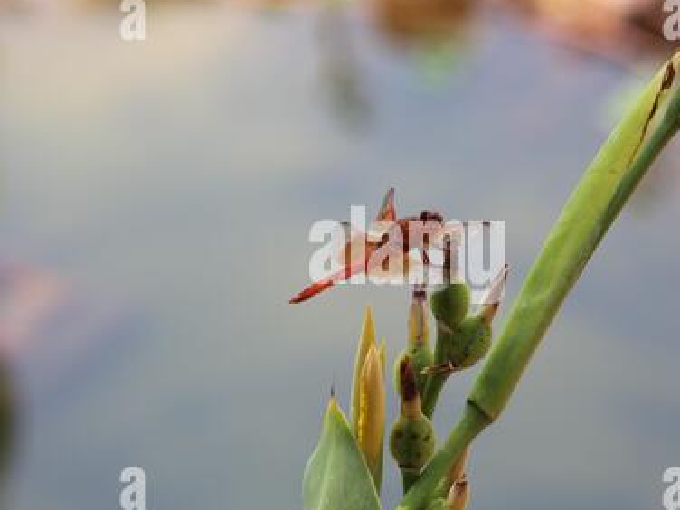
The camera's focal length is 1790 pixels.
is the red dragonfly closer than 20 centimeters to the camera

No

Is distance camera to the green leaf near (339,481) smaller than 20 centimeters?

No

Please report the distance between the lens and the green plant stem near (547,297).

Its depth is about 46 centimeters.

